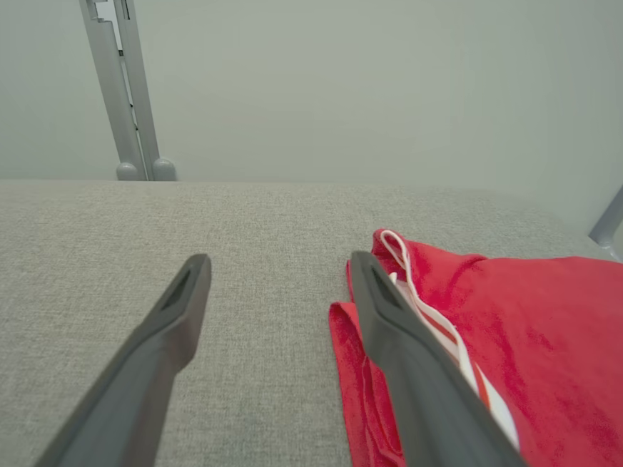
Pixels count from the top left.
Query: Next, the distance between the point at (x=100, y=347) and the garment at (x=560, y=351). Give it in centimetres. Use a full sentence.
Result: The segment joining the point at (x=100, y=347) and the garment at (x=560, y=351) has a length of 22.0 centimetres.
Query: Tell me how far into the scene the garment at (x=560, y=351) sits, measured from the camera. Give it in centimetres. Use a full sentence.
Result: Measured from the camera, the garment at (x=560, y=351) is 17.2 centimetres away.
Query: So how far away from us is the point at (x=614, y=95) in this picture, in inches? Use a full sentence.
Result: The camera sees the point at (x=614, y=95) at a depth of 25.9 inches.
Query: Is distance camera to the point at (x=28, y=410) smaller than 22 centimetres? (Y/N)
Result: Y
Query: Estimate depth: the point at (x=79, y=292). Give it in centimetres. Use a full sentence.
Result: The camera is separated from the point at (x=79, y=292) by 19.3 centimetres.
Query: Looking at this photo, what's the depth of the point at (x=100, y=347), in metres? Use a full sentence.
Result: The distance between the lens and the point at (x=100, y=347) is 0.167 metres.
